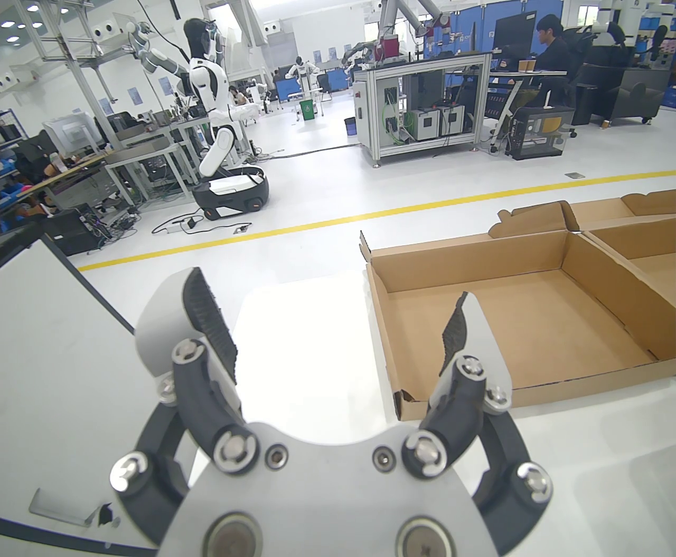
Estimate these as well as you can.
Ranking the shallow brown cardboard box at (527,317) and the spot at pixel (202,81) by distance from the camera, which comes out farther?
spot at pixel (202,81)

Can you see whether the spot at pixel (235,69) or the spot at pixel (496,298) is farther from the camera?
spot at pixel (235,69)

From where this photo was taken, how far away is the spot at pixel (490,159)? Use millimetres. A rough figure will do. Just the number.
2489

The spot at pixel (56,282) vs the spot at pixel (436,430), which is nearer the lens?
spot at pixel (436,430)

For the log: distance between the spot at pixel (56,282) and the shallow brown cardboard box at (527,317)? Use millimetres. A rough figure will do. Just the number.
738

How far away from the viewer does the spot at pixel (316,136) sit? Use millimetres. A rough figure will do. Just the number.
4397

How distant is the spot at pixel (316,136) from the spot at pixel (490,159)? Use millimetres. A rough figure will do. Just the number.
2977

